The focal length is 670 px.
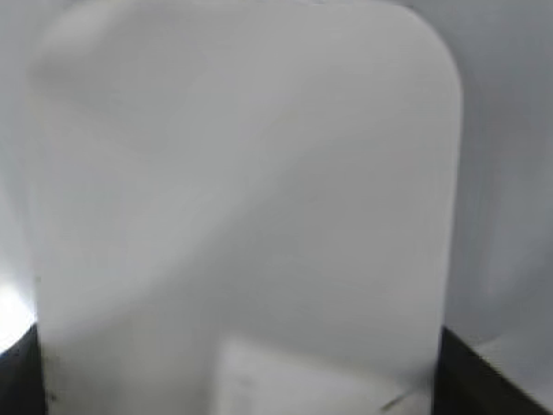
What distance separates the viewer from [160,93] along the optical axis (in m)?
0.091

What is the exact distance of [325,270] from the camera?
0.096m

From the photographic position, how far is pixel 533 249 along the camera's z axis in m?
0.129

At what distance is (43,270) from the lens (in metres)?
0.096

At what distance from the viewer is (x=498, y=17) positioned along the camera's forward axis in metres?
0.117

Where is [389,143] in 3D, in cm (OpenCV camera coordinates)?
(1.6, -0.9, 9.4)

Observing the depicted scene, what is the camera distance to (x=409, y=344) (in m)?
0.100

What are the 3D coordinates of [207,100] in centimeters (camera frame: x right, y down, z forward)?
(-0.9, -1.5, 9.2)

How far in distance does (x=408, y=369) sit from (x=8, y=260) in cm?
8.2

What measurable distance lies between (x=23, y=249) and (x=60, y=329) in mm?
41

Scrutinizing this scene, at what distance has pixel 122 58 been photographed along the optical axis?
0.090 meters

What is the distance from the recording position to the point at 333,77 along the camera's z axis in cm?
9.2

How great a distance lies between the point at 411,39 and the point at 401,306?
37mm

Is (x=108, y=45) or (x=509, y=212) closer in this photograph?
(x=108, y=45)

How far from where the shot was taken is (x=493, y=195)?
126 millimetres

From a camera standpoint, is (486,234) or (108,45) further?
(486,234)

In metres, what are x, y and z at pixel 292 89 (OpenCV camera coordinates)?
(0.002, -0.016, 0.092)

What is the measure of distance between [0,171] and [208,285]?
5.7cm

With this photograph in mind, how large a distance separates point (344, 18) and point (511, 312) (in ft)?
0.237

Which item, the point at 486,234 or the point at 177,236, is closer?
the point at 177,236

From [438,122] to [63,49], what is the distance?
0.170ft
